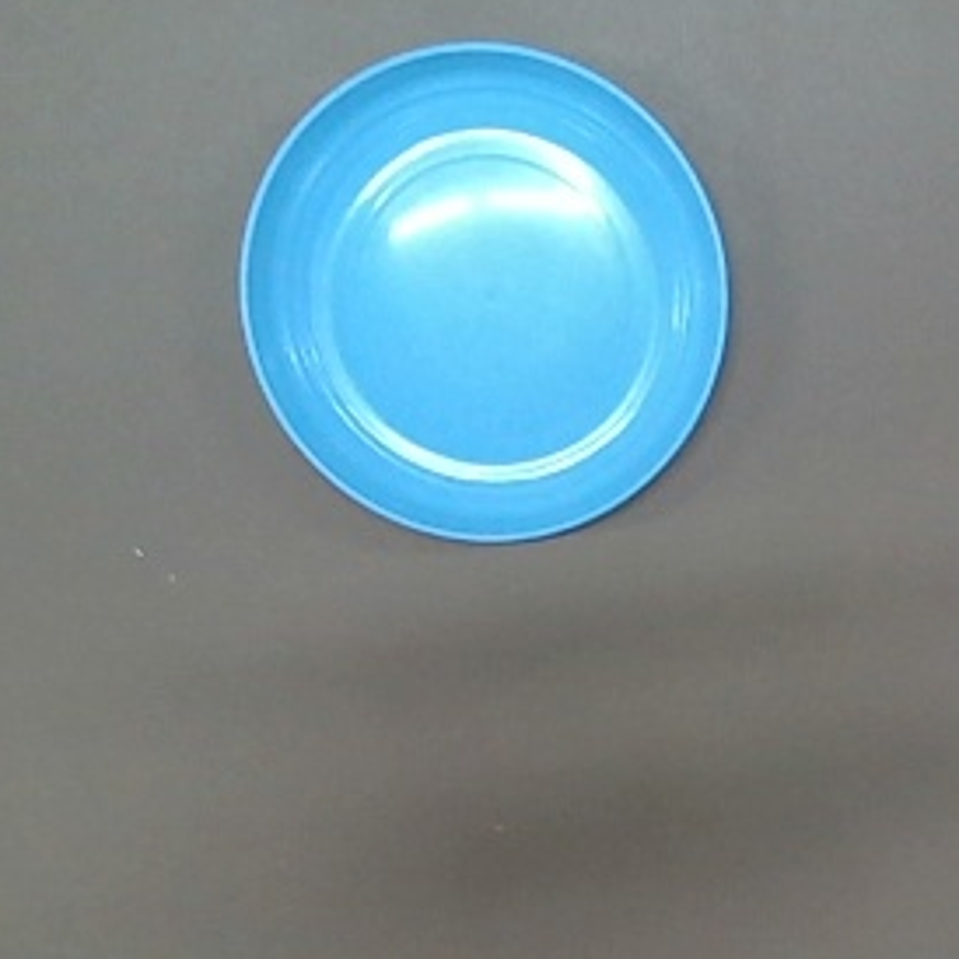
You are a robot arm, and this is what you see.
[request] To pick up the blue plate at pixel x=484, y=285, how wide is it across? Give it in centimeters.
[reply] Close to 19.8 centimeters.
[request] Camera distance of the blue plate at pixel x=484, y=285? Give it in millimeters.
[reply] The camera is 566 millimeters from the blue plate at pixel x=484, y=285.
